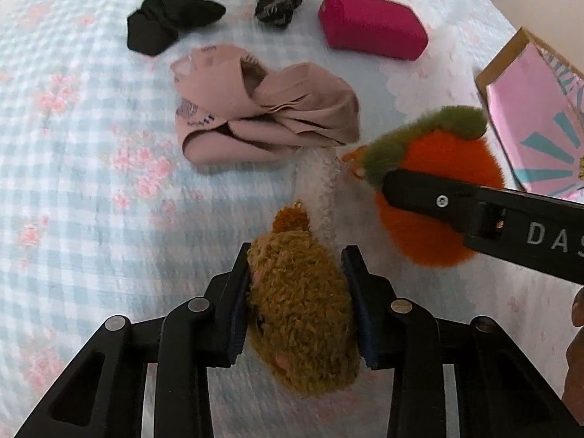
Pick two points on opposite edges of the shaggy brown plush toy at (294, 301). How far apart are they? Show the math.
Actual span ≈ 3.4 cm
Opposite edges: (250, 308), (349, 293)
Apparent span = sqrt((349 - 250)^2 + (308 - 293)^2) = 100 px
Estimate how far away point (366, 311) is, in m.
0.079
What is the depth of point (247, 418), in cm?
11.0
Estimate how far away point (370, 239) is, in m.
0.168
